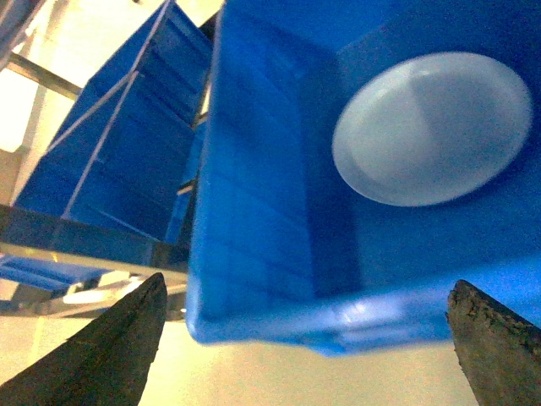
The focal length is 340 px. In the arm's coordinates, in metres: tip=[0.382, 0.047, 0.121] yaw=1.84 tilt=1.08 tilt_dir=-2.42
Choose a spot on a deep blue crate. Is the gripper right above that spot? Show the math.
Deep blue crate: at (278, 220)
Going straight down, the gripper lands at: (405, 312)
Offset right in the picture ≈ -0.153 m
Offset up in the picture ≈ 0.108 m
Picture right, in the arm's axes = (cos(yaw), sin(yaw)) = (cos(1.84), sin(1.84)) = (-0.266, 0.964)
Picture up, in the arm's axes = (-sin(yaw), cos(yaw)) = (-0.964, -0.266)
Move = offset right · picture right + offset up · picture up = -0.153 · (-0.266, 0.964) + 0.108 · (-0.964, -0.266) = (-0.063, -0.176) m
Goal = tip + move = (0.382, 0.047) + (-0.063, -0.176) = (0.319, -0.129) m
Length of the move = √((-0.063)² + (-0.176)²) = 0.187 m
Lined up (within 0.02 m)? 0.187 ≥ 0.02, so no
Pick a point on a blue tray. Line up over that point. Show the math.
Blue tray: at (254, 203)
Going straight down, the gripper lands at: (405, 312)
Offset right in the picture ≈ -0.153 m
Offset up in the picture ≈ 0.114 m
Picture right, in the arm's axes = (cos(yaw), sin(yaw)) = (cos(1.84), sin(1.84)) = (-0.266, 0.964)
Picture up, in the arm's axes = (-sin(yaw), cos(yaw)) = (-0.964, -0.266)
Move = offset right · picture right + offset up · picture up = -0.153 · (-0.266, 0.964) + 0.114 · (-0.964, -0.266) = (-0.069, -0.178) m
Goal = tip + move = (0.382, 0.047) + (-0.069, -0.178) = (0.313, -0.131) m
Length of the move = √((-0.069)² + (-0.178)²) = 0.191 m
Already lined up (within 0.02 m)? 0.191 ≥ 0.02, so no
